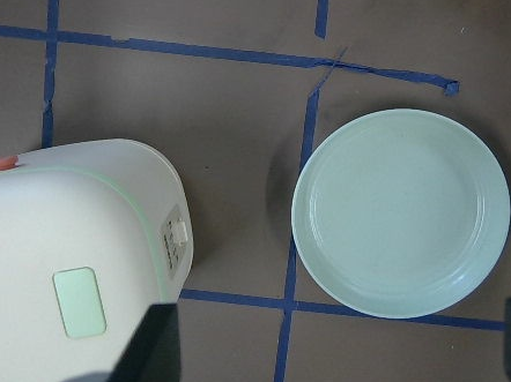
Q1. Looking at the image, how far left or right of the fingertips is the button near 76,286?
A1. 15.0 cm to the left.

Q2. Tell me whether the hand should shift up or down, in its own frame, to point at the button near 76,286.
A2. Down.

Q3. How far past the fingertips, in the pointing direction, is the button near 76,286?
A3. About 16.7 cm.

